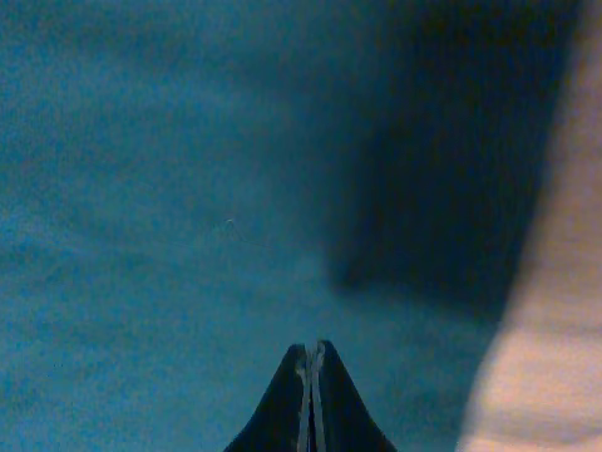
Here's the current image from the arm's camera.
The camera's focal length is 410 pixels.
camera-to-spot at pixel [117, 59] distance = 10.7 cm.
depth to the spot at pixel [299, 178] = 10.8 cm.
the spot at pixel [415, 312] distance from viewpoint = 11.2 cm.
